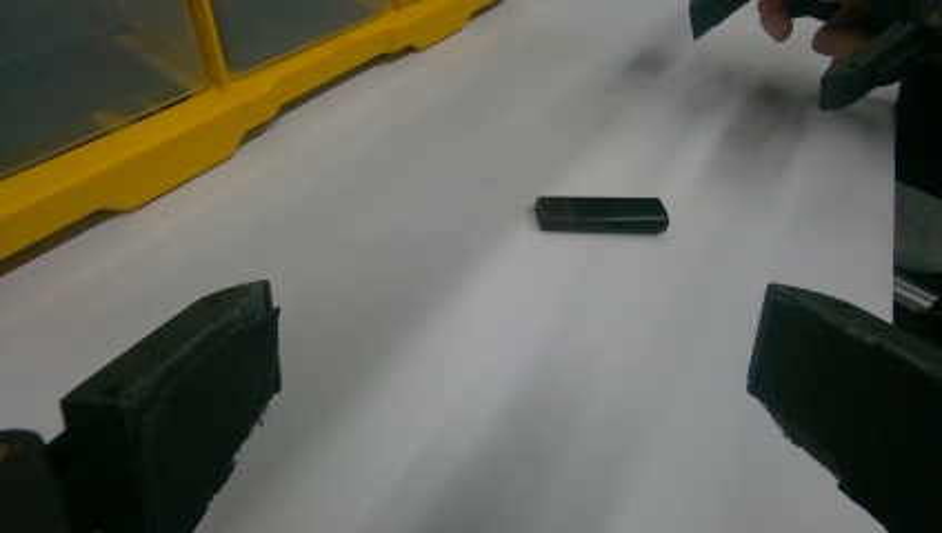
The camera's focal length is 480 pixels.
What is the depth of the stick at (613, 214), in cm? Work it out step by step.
Physical size ≈ 6.2 cm
Edges: (536, 214), (667, 214)
Apparent size = 667 − 536 = 131 px
Depth = focal length × physical size / apparent size = 480 × 6.2 / 131 = 22.7 cm
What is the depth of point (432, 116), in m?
0.262
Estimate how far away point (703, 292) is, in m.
0.214
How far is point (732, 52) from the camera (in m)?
0.374
